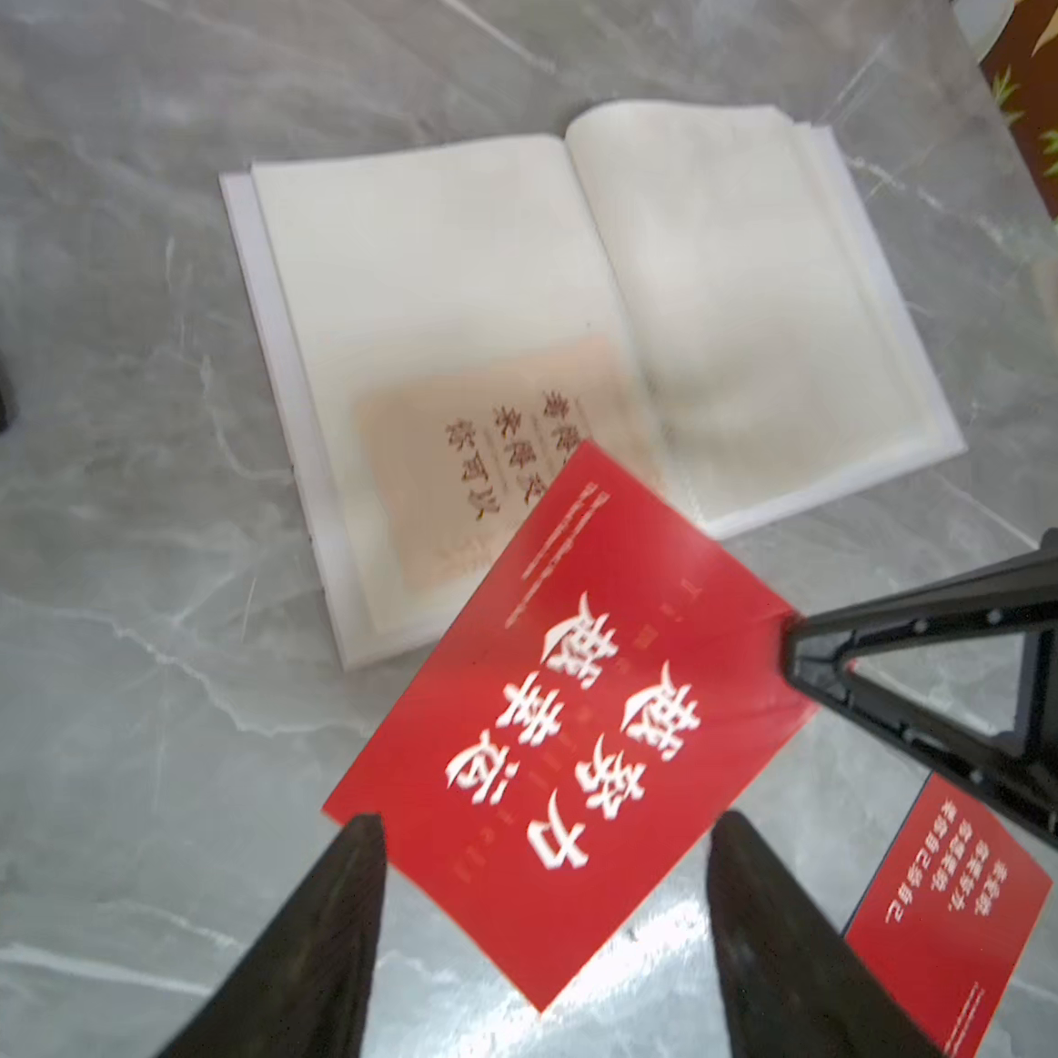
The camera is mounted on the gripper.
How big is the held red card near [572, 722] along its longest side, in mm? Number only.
135
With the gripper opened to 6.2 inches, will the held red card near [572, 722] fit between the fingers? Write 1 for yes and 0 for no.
1
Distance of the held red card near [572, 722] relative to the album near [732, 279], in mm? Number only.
308
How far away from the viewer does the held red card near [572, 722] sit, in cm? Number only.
18.1
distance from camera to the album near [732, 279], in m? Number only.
0.391
